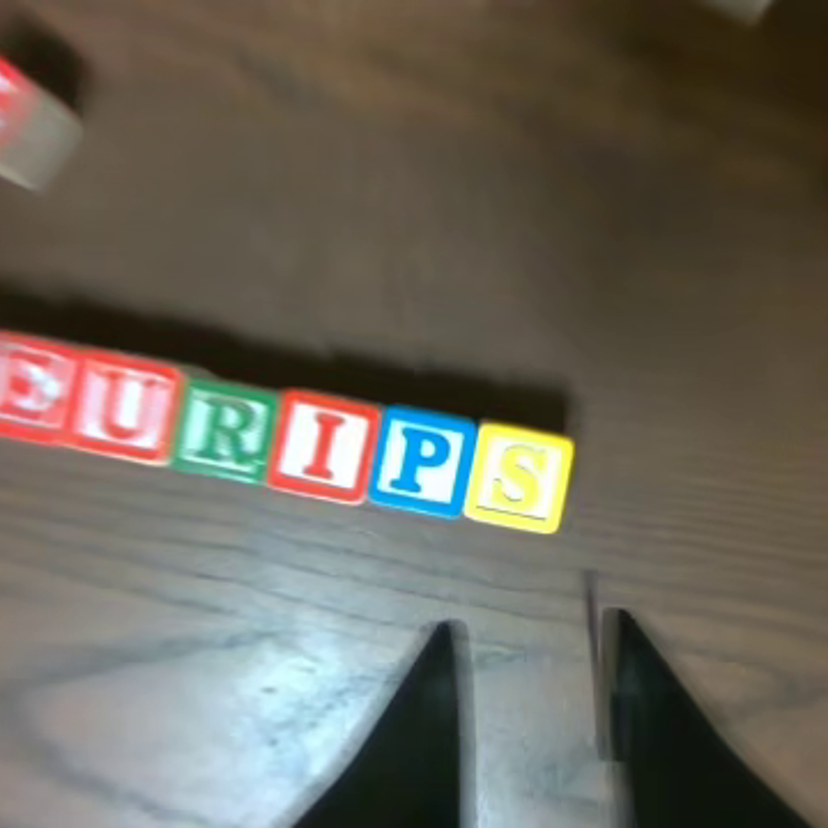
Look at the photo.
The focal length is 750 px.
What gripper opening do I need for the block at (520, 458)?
2.9 centimeters, roughly.

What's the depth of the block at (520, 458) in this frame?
Maybe 22.7 centimeters.

